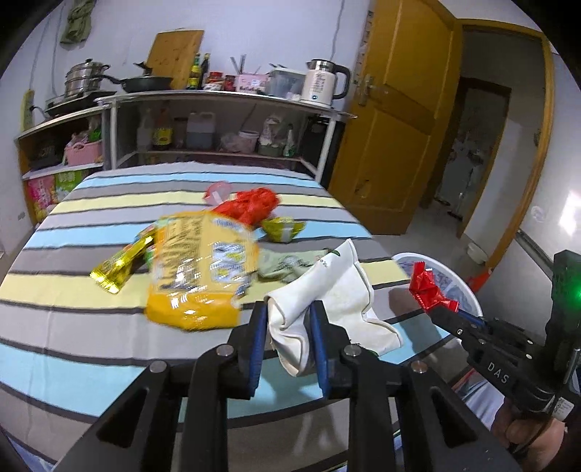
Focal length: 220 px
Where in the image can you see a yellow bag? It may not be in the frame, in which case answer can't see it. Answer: column 200, row 269
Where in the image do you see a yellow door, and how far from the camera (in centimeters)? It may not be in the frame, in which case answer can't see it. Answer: column 396, row 120, 101.4cm
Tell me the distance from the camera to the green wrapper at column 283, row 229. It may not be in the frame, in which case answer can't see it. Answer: 27.8cm.
